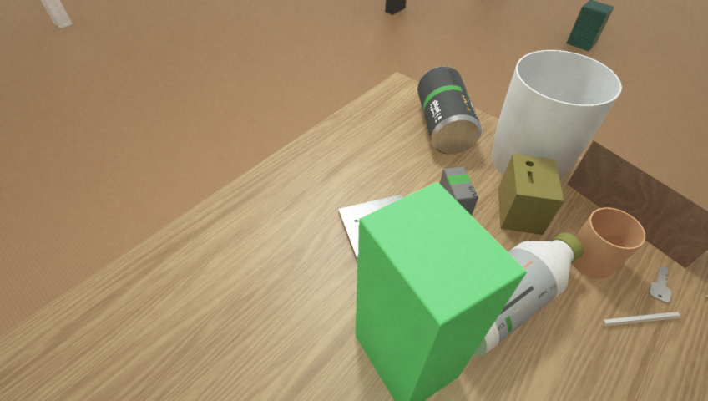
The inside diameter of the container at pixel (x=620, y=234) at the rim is 1.9 inches.
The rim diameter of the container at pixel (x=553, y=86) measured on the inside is 4.2 inches.
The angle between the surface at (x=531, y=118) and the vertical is 1°.
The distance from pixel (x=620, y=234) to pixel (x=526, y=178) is 4.5 inches.
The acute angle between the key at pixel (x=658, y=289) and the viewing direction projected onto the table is 33°.
